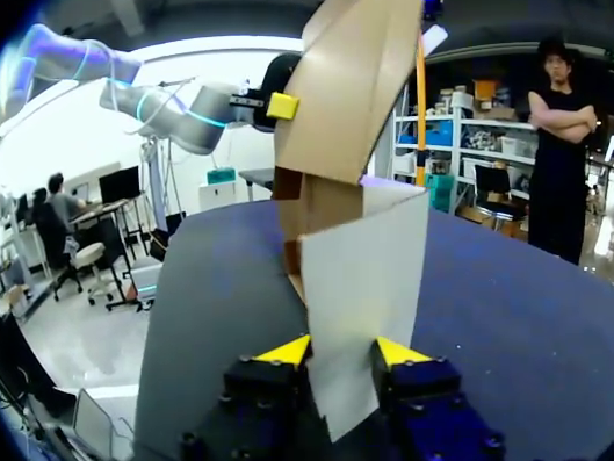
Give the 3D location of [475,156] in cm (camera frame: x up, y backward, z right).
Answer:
(90.3, -222.6, 190.4)

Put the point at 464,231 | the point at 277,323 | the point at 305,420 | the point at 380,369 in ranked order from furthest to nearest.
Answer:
the point at 464,231
the point at 277,323
the point at 305,420
the point at 380,369

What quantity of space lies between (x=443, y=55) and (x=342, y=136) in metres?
3.851

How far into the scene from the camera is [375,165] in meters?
3.623

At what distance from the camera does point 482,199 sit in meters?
1.366

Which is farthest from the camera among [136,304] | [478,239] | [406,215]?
[136,304]

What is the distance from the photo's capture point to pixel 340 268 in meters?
0.091

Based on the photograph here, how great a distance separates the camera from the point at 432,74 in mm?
2796

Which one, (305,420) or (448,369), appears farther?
(305,420)

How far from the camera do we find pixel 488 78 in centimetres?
200.9

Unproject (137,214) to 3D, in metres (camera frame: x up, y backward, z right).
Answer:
(0.171, -1.854, -1.584)

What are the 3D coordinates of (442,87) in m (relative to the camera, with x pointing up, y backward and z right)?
(2.128, -2.676, 1.868)

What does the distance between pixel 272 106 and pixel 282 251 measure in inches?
9.43

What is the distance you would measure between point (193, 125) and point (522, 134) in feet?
9.521

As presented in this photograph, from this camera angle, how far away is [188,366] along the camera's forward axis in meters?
0.171

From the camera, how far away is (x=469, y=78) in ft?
7.386

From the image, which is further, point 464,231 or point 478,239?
point 464,231

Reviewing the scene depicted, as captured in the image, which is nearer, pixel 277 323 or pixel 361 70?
pixel 361 70

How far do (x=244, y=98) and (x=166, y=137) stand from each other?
0.306 meters

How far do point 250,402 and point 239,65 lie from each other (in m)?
3.480

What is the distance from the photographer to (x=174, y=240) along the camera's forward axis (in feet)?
1.587

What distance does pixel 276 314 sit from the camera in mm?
245

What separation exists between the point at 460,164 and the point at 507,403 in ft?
9.775
